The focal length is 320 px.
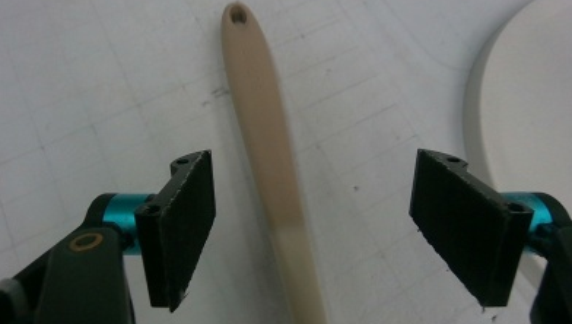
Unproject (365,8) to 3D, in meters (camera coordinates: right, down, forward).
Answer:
(0.045, -0.087, 0.177)

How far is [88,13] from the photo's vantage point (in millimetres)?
164

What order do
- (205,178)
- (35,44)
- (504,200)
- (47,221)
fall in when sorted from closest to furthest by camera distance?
1. (504,200)
2. (205,178)
3. (47,221)
4. (35,44)

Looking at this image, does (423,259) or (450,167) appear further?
(423,259)

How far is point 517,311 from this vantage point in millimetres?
143

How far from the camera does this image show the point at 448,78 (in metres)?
0.171

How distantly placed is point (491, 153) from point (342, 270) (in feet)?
0.293

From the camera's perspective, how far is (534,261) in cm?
13.3

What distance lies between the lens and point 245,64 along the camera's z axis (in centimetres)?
15.5

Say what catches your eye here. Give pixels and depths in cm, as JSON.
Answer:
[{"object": "handle", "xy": [266, 121], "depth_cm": 14.8}]

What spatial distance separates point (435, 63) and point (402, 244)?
99mm

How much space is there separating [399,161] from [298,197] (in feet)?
0.179

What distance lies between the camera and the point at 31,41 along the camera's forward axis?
158mm

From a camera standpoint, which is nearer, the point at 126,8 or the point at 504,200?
the point at 504,200

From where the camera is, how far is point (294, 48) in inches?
6.57

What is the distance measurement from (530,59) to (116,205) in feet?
0.664

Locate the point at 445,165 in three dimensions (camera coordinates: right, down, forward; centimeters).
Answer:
(4.4, 0.1, 8.8)

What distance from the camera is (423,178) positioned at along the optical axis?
10.0 cm
